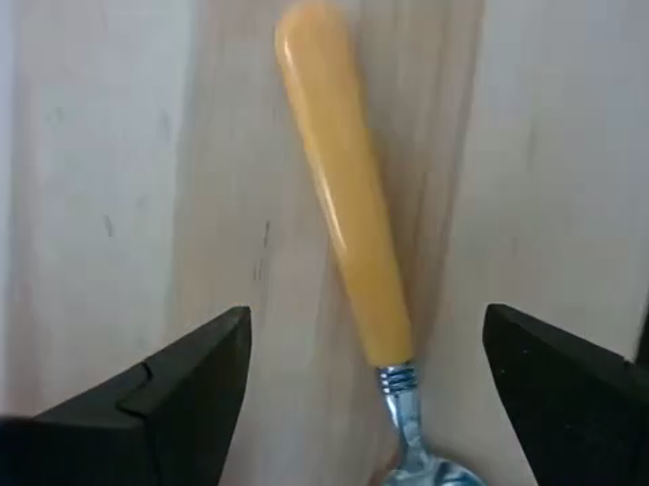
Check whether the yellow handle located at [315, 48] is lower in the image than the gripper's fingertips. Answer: No.
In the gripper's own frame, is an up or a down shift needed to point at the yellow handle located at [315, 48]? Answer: Up.
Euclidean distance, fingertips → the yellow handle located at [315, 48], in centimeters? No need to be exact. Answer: 7 cm.
